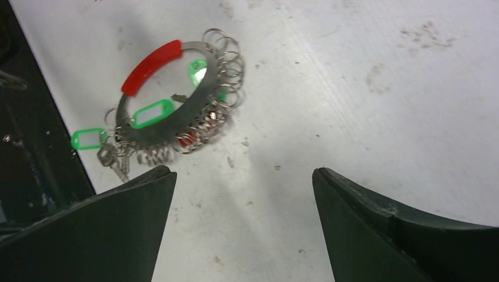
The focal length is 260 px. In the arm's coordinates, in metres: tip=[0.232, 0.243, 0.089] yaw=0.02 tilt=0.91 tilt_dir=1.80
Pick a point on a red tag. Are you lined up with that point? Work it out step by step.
Red tag: at (186, 141)
Where the gripper would land if lowered vertically: (269, 161)
Error right in the picture ≈ -0.079 m
Error up in the picture ≈ 0.018 m
Picture right, in the arm's axes = (cos(yaw), sin(yaw)) = (cos(0.02), sin(0.02)) = (1.000, 0.020)
Picture up, in the arm's axes = (-sin(yaw), cos(yaw)) = (-0.020, 1.000)
Move = error right × picture right + error up × picture up = -0.079 × (1.000, 0.020) + 0.018 × (-0.020, 1.000) = (-0.079, 0.016) m
Goal = tip + move = (0.232, 0.243) + (-0.079, 0.016) = (0.153, 0.259) m
Length of the move = √((-0.079)² + 0.016²) = 0.081 m
Lined up (within 0.02 m)? 0.081 ≥ 0.02, so no
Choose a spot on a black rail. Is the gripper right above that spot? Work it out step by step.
Black rail: at (30, 147)
Where the gripper would land if lowered vertically: (269, 161)
Error right in the picture ≈ -0.290 m
Error up in the picture ≈ 0.012 m
Picture right, in the arm's axes = (cos(yaw), sin(yaw)) = (cos(0.02), sin(0.02)) = (1.000, 0.020)
Picture up, in the arm's axes = (-sin(yaw), cos(yaw)) = (-0.020, 1.000)
Move = error right × picture right + error up × picture up = -0.290 × (1.000, 0.020) + 0.012 × (-0.020, 1.000) = (-0.290, 0.006) m
Goal = tip + move = (0.232, 0.243) + (-0.290, 0.006) = (-0.058, 0.249) m
Length of the move = √((-0.290)² + 0.006²) = 0.290 m
Lined up (within 0.02 m)? 0.290 ≥ 0.02, so no
